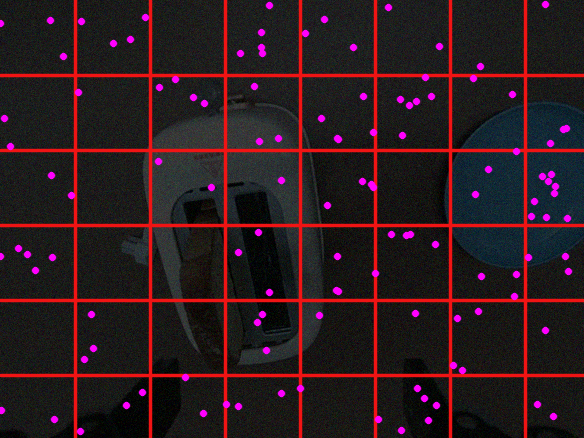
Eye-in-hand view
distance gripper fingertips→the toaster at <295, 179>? 0.163 m.
